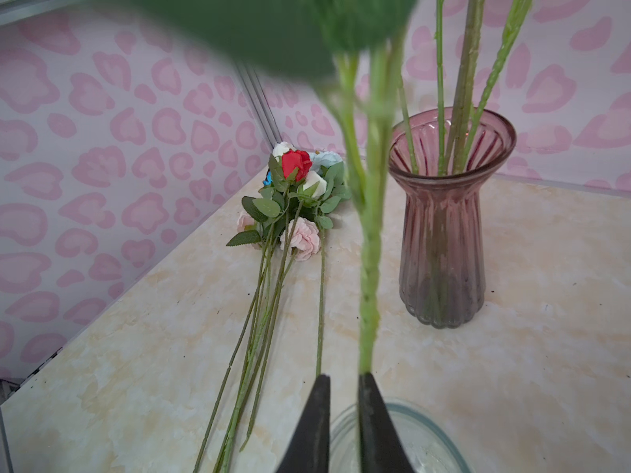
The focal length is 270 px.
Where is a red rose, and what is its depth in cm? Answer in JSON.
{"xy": [295, 160], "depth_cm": 46.0}
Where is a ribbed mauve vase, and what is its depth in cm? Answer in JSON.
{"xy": [443, 286], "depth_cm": 27.1}
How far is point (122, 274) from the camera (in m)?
0.582
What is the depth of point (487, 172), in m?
0.174
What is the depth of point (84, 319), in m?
0.547
